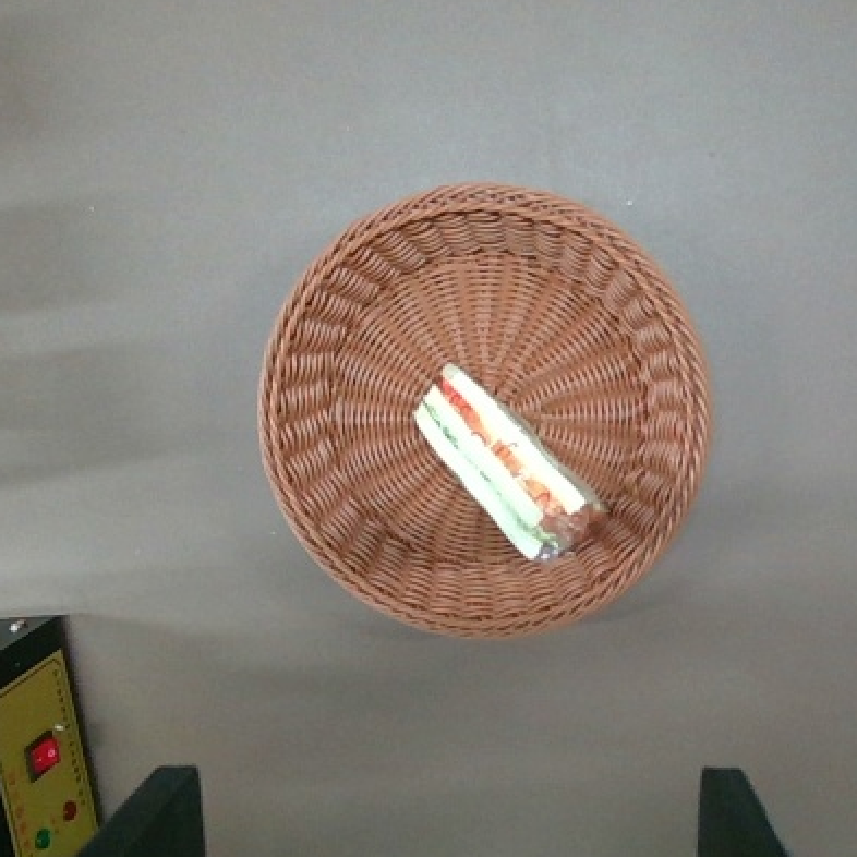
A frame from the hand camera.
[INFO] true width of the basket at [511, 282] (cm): 28.9
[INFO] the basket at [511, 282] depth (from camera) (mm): 565
